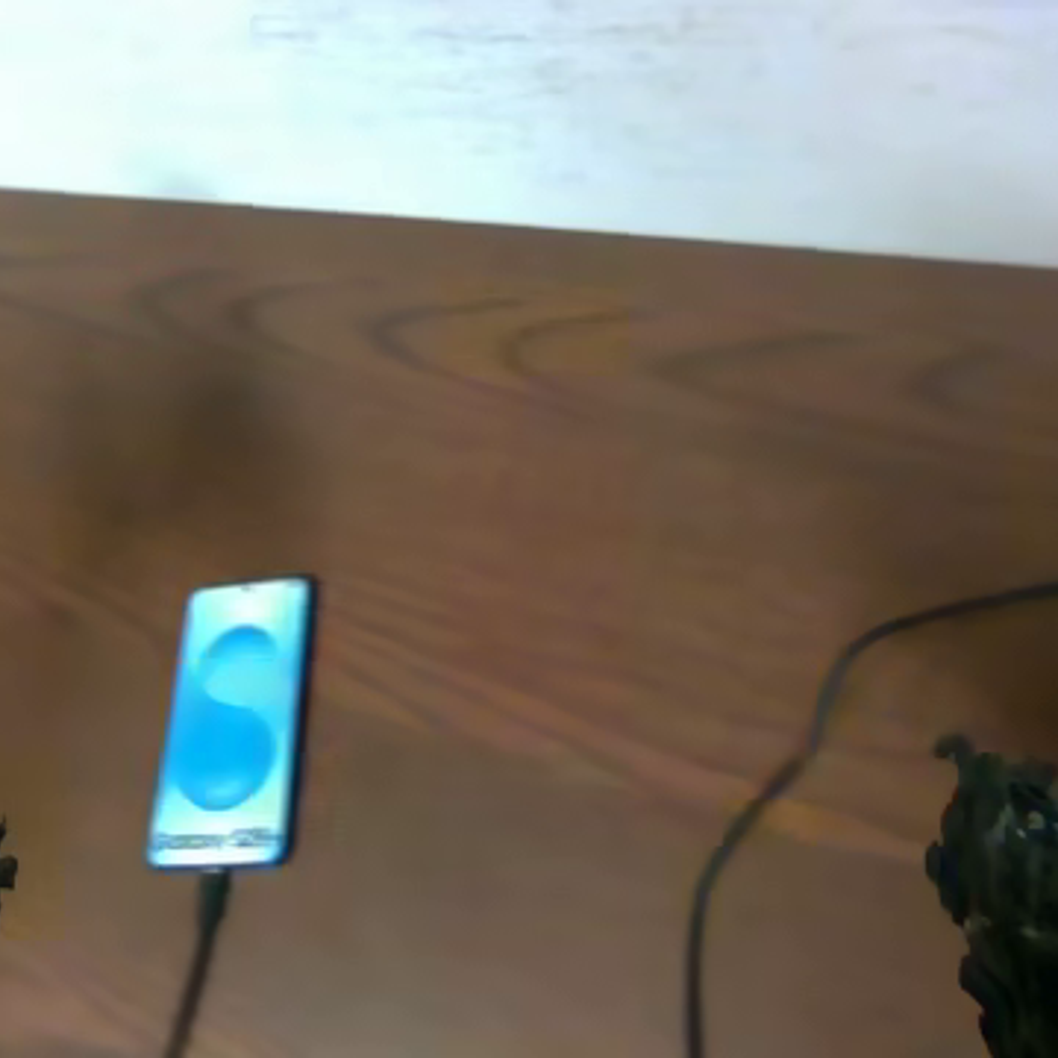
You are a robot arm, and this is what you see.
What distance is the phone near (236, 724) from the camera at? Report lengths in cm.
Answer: around 49.9 cm
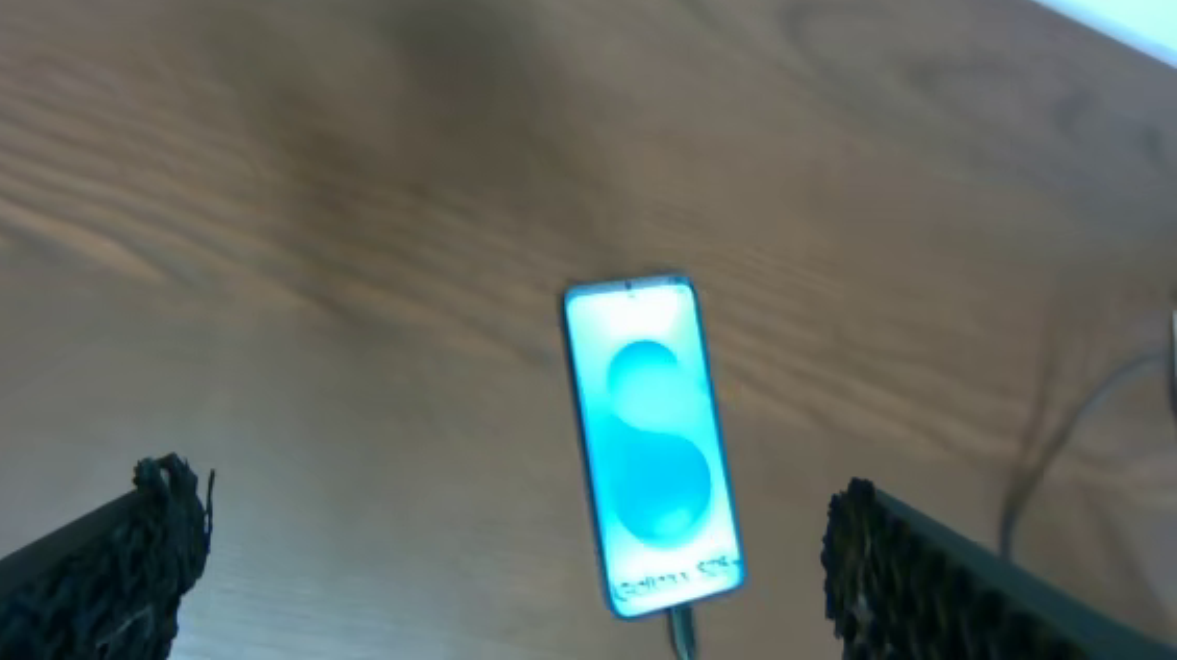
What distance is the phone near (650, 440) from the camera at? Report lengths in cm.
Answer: around 33.2 cm
